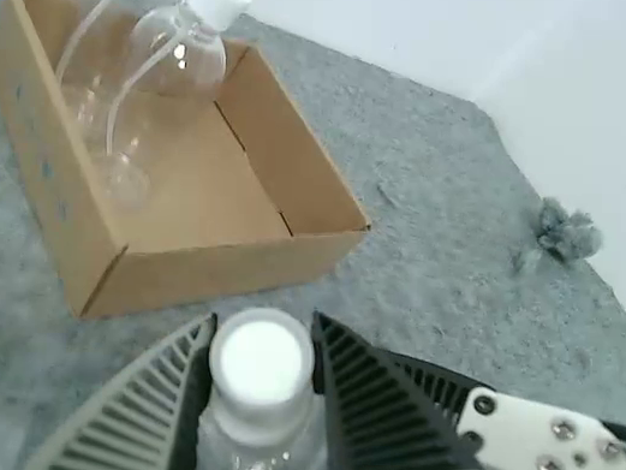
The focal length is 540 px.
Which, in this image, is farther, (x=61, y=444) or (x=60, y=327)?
(x=60, y=327)

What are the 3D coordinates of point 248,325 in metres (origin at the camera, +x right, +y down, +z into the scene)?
(-0.014, 0.020, 0.120)

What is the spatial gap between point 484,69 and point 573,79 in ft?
0.406

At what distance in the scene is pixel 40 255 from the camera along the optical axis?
242 mm

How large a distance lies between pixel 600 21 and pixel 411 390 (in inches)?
31.94

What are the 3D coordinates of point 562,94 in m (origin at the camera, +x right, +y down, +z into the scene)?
(0.349, -0.196, 0.788)

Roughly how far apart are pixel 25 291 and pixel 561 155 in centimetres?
73.7

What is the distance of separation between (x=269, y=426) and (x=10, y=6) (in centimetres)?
25.8

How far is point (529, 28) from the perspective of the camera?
0.806 meters

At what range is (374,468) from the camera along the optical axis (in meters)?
0.082

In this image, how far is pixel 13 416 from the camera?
188 millimetres

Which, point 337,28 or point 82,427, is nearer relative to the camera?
point 82,427

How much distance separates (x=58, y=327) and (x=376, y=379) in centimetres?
17.0

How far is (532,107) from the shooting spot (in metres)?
0.818

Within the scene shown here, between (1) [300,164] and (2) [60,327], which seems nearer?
(2) [60,327]

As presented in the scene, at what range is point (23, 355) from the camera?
20.6 centimetres

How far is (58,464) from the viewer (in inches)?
3.06

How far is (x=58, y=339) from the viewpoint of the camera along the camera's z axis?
22.0 cm

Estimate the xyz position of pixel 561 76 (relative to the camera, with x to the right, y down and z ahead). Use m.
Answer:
(0.348, -0.221, 0.789)

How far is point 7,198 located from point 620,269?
710 millimetres

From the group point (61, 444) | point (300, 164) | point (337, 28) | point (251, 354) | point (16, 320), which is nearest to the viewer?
point (61, 444)

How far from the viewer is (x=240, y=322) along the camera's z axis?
120 millimetres

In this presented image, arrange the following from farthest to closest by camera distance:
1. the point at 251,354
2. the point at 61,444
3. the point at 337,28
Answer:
the point at 337,28 > the point at 251,354 > the point at 61,444
